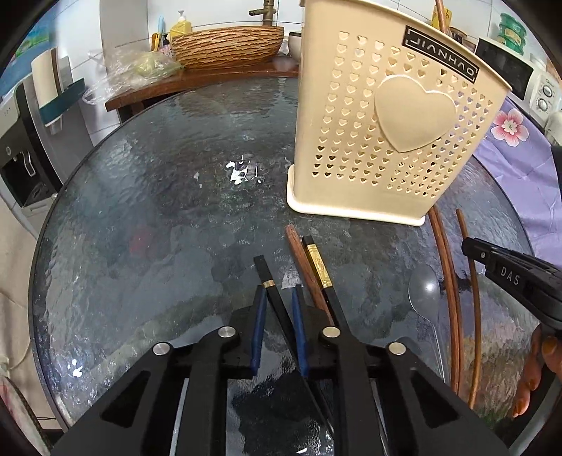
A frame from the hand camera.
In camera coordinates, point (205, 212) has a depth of seventeen centimetres.
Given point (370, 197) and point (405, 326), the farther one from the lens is point (370, 197).
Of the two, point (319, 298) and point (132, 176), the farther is point (132, 176).
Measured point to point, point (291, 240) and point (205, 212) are seven centimetres apart.
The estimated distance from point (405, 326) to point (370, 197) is ten centimetres.
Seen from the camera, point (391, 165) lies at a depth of twelve centimetres.
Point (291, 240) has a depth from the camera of fifteen centimetres.
